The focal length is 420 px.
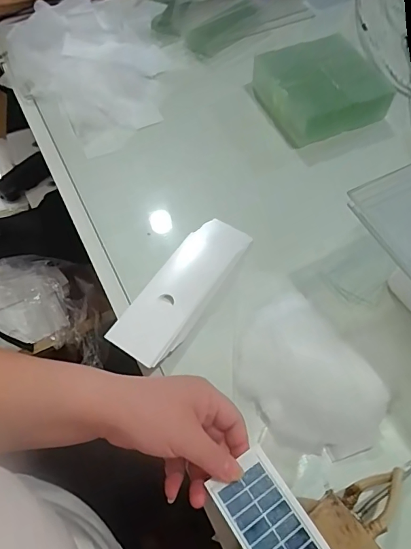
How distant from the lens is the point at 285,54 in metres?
0.552

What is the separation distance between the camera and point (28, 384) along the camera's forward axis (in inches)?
12.66

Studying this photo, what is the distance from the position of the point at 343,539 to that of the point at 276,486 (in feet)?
0.190

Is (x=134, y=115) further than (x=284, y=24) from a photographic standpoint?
No

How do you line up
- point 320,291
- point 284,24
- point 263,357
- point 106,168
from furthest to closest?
point 284,24, point 106,168, point 320,291, point 263,357

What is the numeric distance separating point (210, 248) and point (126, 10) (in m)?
0.438

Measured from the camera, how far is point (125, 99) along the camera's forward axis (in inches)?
22.24

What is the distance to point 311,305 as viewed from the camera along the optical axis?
437 mm

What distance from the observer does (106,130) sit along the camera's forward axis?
0.546m

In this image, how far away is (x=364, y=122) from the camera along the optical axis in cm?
55.7

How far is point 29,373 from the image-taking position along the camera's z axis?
0.327 m

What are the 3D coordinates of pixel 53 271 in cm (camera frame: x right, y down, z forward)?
(-25.8, -0.6, 70.8)

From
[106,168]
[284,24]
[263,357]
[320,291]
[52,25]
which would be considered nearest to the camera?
[263,357]

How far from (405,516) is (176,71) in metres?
0.601

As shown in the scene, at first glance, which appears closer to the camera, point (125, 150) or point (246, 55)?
point (125, 150)

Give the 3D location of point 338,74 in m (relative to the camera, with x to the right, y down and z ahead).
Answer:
(0.171, -0.256, 0.537)

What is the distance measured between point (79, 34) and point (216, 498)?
61.6cm

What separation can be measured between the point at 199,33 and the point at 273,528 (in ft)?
2.115

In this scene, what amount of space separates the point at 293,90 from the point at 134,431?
17.61 inches

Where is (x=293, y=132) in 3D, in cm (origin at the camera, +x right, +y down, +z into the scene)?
(11.3, -18.0, 53.5)

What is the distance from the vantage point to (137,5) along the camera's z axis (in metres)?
0.644

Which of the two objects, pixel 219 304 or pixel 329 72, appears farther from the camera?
pixel 329 72

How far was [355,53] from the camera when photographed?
1.873 ft
